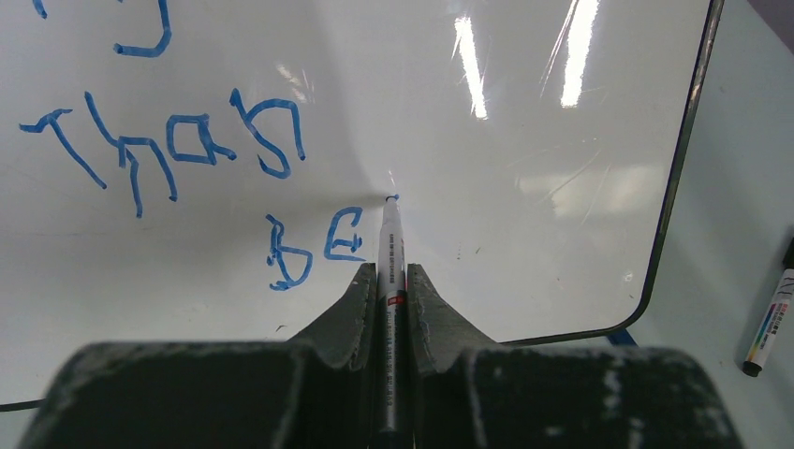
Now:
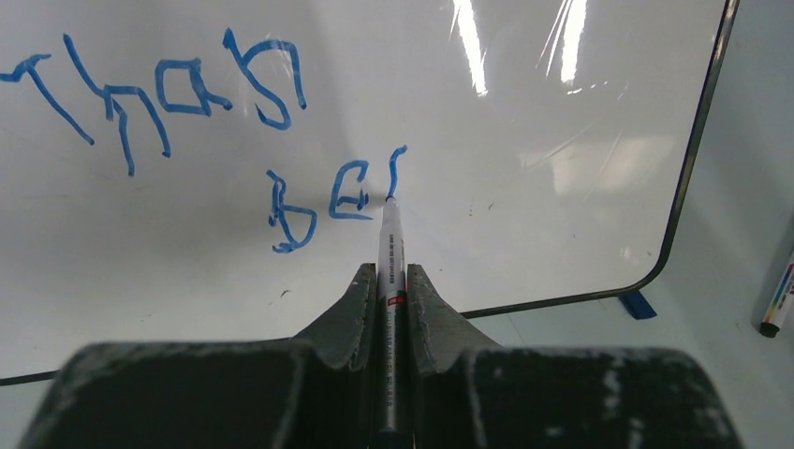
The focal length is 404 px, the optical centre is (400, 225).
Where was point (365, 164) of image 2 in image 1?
[359, 210]
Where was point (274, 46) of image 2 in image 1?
[277, 104]
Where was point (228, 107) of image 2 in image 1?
[233, 157]
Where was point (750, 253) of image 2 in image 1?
[733, 293]
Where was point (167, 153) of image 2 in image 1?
[173, 198]
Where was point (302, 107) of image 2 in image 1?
[301, 158]
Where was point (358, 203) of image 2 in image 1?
[352, 246]
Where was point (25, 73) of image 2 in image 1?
[48, 125]
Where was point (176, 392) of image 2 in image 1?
on the gripper
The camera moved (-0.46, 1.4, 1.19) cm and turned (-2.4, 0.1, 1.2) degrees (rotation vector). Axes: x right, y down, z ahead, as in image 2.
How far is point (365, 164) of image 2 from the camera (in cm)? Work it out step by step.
Same point in image 1: (359, 210)
Lens distortion: small
Without the rotation = (359, 210) rotated by (2.4, -0.1, -1.2) degrees = (358, 194)
Parallax in y = 194 − 164 = 30 px
Pixels from centre = 194 − 225 = -31 px
Depth = (focal length × move down − pixels from centre × move ahead) / parallax = (404 × 1.4 − (-31) × 1.19) / 30 = (565.6 − (-36.89)) / 30 = 602.49 / 30 = 20.1 cm
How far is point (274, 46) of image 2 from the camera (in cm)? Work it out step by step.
Same point in image 1: (277, 104)
Lens distortion: small
Without the rotation = (277, 104) rotated by (2.4, -0.1, -1.2) degrees = (272, 88)
Parallax in y = 88 − 46 = 42 px
Pixels from centre = 88 − 225 = -137 px
Depth = (focal length × move down − pixels from centre × move ahead) / parallax = (404 × 1.4 − (-137) × 1.19) / 42 = (565.6 − (-163.03)) / 42 = 728.63 / 42 = 17.3 cm
